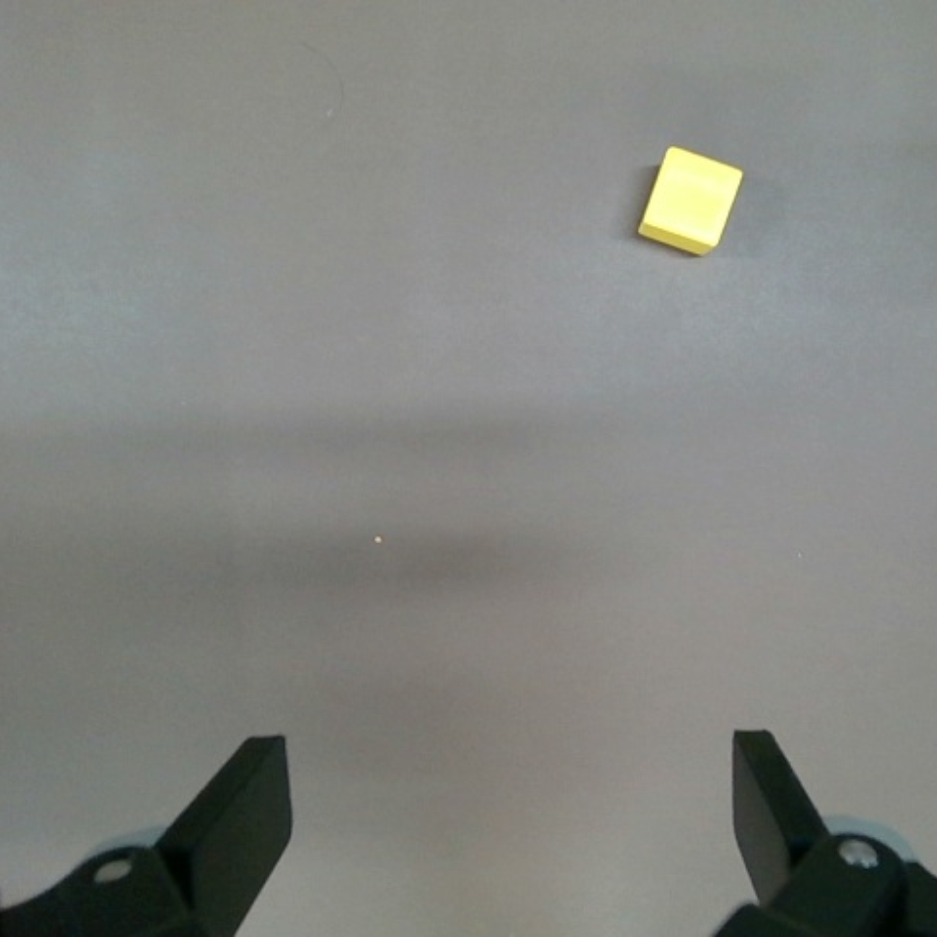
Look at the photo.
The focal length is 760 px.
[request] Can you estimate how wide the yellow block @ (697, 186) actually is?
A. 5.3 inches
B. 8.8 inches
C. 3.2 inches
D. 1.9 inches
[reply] D
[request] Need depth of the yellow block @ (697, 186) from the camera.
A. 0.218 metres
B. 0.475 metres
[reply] B
